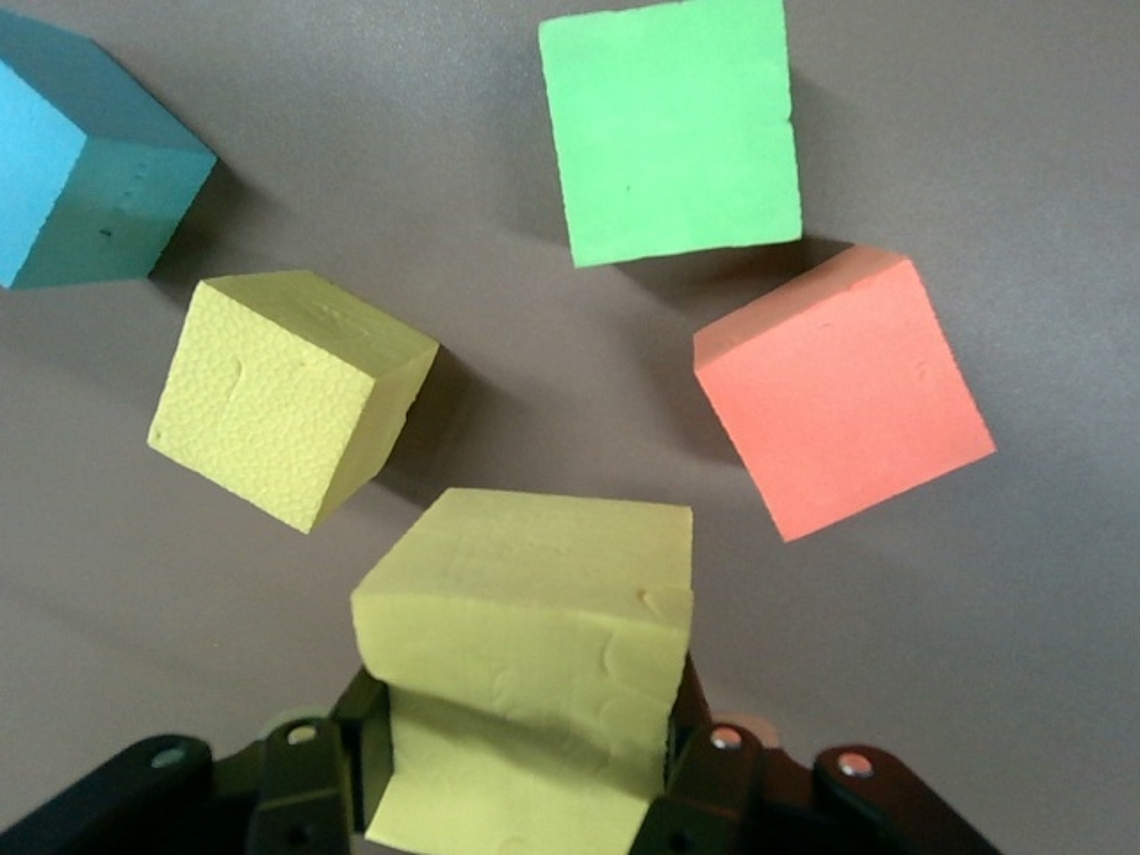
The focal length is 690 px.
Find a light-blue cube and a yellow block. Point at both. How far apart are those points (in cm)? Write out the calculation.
Light-blue cube: at (104, 173), depth ≈ 21.0 cm
Yellow block: at (294, 382), depth ≈ 20.4 cm
Gap in the image plane ≈ 9.0 cm
Depth gap = 21.0 − 20.4 = 0.6 cm
Straight-line distance = √(gap in the image plane² + depth gap²) = √(9.0² + 0.6²) = 9.0 cm
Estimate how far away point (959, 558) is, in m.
0.256
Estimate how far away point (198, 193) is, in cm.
25.4
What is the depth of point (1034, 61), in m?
0.206
